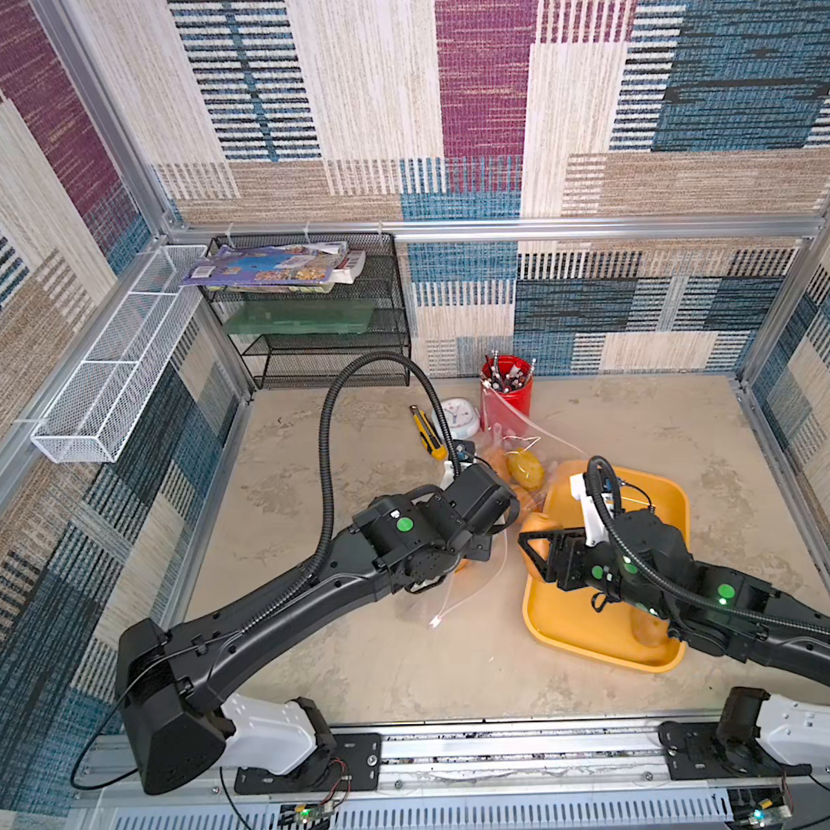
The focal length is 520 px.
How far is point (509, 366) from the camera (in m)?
1.068
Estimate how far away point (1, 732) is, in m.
0.623
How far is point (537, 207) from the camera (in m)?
0.948
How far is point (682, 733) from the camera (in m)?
0.764
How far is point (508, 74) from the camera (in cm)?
77.4
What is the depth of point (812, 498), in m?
1.050
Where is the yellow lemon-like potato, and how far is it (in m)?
(526, 470), 0.959 m
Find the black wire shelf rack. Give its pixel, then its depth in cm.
(311, 310), 105.8 cm
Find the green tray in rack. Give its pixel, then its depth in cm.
(304, 317), 98.3 cm
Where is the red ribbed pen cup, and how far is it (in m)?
(506, 380), 1.013 m
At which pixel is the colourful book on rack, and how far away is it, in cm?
(299, 266), 83.2 cm
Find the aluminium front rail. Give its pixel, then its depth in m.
(575, 775), 0.742 m
